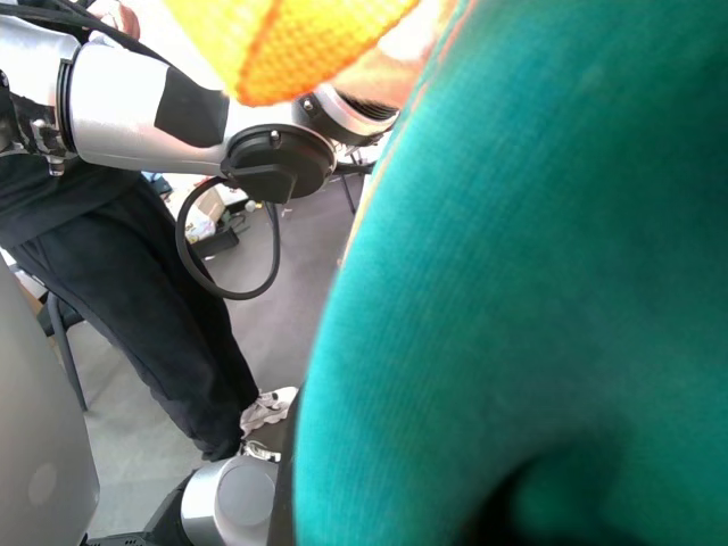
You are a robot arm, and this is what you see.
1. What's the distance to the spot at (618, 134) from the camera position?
47 mm
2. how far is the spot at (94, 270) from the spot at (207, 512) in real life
618 mm
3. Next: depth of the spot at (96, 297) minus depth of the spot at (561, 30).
776 mm
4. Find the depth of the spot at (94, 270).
806 mm
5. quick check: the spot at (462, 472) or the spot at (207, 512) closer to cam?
the spot at (462, 472)
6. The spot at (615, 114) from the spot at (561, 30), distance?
11 mm
